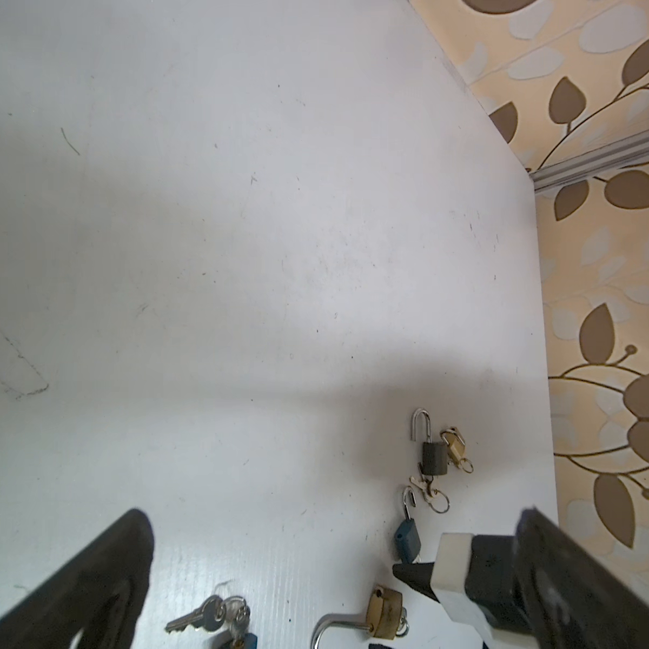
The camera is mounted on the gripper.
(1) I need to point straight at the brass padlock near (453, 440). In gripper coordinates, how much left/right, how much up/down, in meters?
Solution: Right by 0.128 m; down by 0.185 m.
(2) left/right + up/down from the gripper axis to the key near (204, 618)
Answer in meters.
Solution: Left by 0.066 m; down by 0.121 m.
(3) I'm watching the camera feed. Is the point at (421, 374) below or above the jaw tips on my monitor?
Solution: Above.
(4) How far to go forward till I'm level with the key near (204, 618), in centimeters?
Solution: 4.2 cm.
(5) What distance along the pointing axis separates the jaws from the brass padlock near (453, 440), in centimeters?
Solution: 22.5 cm.
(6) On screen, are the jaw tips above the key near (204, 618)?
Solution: Yes.
